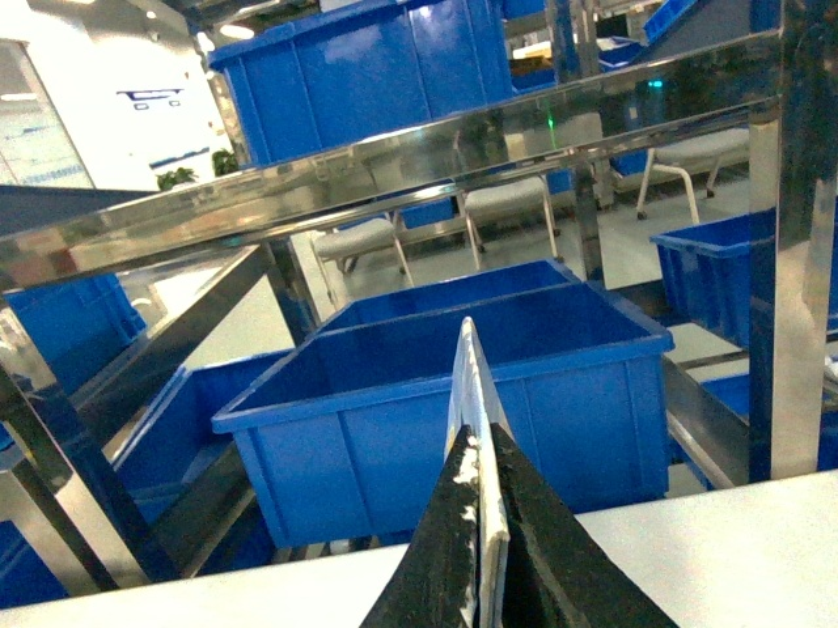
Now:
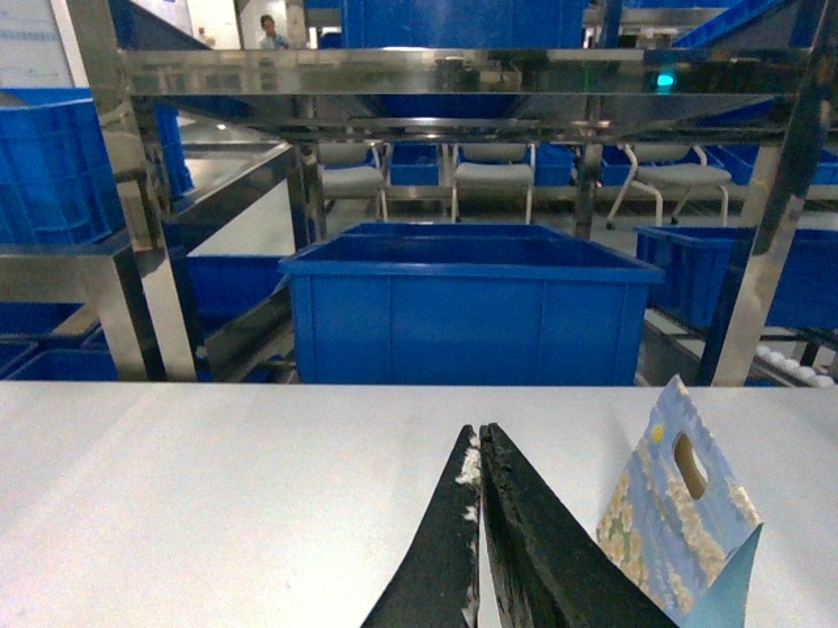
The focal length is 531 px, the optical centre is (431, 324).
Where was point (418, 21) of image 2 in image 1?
[319, 102]
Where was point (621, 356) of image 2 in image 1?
[644, 447]
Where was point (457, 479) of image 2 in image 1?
on the gripper
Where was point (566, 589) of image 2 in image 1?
on the gripper
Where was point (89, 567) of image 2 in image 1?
out of view
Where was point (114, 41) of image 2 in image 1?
out of view
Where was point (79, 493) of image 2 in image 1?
out of view
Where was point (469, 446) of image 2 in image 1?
on the gripper
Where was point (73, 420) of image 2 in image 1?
out of view
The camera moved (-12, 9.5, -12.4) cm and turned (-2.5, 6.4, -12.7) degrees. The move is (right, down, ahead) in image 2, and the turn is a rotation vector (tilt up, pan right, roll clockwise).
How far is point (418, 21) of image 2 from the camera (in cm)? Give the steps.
Same point in image 1: (319, 102)
Lens distortion: small
Without the rotation = (319, 102) rotated by (2.5, -6.4, 12.7) degrees = (310, 41)
Parallax in x = 310 - 418 = -108 px
Pixels from centre = 310 - 431 = -121 px
Depth = (focal length · move right - pixels from centre · move ahead) / parallax = (531 · (-12) - (-121) · (-12.4)) / (-108) = (-6372 - 1500.4) / (-108) = -7872.4 / (-108) = 72.9 cm
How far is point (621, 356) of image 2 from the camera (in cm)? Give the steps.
Same point in image 1: (644, 447)
Lens distortion: small
Without the rotation = (644, 447) rotated by (2.5, -6.4, 12.7) degrees = (549, 455)
Parallax in y = 455 - 356 = 99 px
Pixels from centre = 455 - 324 = 131 px
Depth = (focal length · move down - pixels from centre · move ahead) / parallax = (531 · 9.5 - 131 · (-12.4)) / 99 = (5044.5 - (-1624.4)) / 99 = 6668.9 / 99 = 67.4 cm
